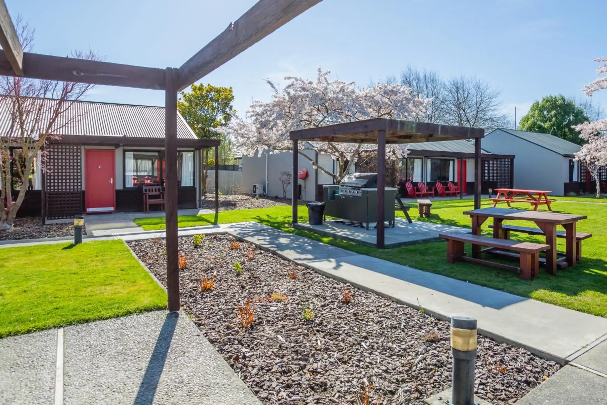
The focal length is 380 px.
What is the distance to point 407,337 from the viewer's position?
11.1ft

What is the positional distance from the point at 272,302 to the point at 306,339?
3.34 ft

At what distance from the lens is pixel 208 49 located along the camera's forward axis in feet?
11.3

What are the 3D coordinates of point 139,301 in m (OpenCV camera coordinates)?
(-1.85, 1.11, 4.40)

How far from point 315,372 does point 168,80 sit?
10.1 ft

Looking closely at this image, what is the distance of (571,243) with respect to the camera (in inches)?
222

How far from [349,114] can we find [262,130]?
295cm

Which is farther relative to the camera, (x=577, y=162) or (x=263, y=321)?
(x=577, y=162)

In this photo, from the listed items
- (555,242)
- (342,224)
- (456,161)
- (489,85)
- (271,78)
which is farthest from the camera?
(489,85)

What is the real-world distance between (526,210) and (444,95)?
3344 cm

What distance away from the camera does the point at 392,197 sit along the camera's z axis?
9.27m

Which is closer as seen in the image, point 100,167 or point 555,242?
point 555,242

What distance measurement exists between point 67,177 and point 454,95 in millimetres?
34015

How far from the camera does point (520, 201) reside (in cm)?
1496

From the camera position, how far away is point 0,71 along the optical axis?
3.39m

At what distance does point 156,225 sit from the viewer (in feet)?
33.3

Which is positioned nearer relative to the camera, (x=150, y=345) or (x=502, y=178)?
(x=150, y=345)

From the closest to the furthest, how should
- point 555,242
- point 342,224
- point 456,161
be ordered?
point 555,242 → point 342,224 → point 456,161

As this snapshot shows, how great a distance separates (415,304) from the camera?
4115 millimetres

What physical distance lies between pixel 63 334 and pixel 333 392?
2.59m

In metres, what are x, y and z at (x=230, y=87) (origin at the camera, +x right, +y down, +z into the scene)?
(-4.10, -6.48, 21.32)

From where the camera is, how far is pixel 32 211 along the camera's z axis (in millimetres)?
12226

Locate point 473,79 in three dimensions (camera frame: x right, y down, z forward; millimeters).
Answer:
(16601, -11949, 35972)
